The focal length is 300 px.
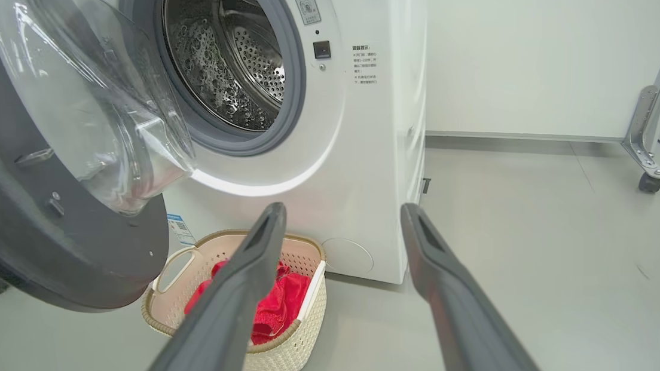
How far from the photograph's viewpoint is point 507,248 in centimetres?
64.1

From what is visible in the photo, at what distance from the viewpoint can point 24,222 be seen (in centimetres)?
19.3

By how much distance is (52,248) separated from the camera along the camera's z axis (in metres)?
0.20

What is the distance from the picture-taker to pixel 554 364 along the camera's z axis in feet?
1.45

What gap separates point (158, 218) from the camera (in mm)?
354

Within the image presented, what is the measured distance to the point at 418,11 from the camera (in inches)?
19.22

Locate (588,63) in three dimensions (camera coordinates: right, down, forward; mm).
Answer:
(685, -325, 758)

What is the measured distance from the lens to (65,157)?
9.38 inches

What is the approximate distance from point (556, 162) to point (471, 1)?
524mm

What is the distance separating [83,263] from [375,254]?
16.70 inches

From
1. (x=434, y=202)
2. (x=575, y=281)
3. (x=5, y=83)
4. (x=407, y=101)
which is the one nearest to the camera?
(x=5, y=83)

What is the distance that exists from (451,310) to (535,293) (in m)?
0.62

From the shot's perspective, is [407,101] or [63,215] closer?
[63,215]

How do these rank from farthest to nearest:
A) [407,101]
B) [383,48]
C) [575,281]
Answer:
[575,281] > [407,101] > [383,48]

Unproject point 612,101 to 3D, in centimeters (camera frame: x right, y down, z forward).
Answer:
(78.1, -23.2, 78.9)

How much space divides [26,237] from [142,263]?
109 mm

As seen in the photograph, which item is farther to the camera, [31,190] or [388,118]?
[388,118]

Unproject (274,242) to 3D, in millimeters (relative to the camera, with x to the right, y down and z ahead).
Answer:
(-17, 17, 90)

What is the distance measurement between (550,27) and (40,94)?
1009mm

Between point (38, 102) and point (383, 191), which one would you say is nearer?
point (38, 102)

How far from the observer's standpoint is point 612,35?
705 millimetres

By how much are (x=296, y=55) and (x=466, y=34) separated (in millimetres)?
658

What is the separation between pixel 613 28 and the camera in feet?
2.29
